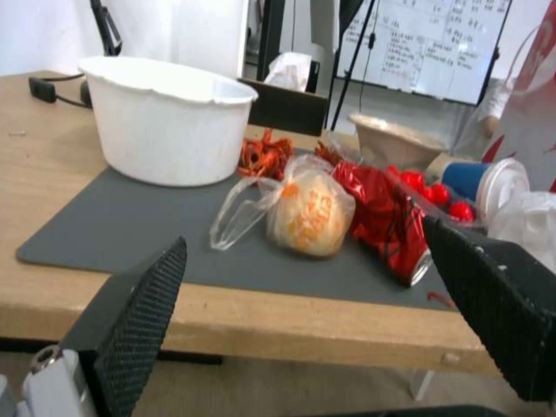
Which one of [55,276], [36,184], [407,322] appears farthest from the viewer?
[36,184]

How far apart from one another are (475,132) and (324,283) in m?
2.019

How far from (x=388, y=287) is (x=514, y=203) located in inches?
6.25

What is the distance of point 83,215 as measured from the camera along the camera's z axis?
0.265m

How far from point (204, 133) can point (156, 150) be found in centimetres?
5.5

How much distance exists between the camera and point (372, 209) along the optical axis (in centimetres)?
30.5

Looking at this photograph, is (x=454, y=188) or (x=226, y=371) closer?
(x=454, y=188)

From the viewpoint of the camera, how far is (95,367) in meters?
0.063

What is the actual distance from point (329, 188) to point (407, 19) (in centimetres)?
262.7

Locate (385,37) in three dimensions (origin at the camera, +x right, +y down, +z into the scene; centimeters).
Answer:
(91.0, -108.6, 240.0)

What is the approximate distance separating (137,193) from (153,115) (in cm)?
6.9

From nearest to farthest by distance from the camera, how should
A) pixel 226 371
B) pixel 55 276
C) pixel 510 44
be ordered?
pixel 55 276 < pixel 226 371 < pixel 510 44

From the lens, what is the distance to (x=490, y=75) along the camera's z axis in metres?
2.611

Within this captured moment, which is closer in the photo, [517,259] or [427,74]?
[517,259]

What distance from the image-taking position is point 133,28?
2.269 feet

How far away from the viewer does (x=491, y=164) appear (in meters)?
0.422

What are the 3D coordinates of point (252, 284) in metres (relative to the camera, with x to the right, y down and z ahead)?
(-0.021, 0.048, 0.235)

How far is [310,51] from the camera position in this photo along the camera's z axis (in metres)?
2.464

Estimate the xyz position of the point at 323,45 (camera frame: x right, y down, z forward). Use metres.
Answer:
(0.217, -0.583, 1.358)

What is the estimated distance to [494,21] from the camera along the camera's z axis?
8.042ft

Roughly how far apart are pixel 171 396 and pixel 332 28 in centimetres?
121.2

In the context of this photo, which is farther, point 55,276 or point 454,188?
point 454,188

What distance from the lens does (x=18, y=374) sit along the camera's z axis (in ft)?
2.951
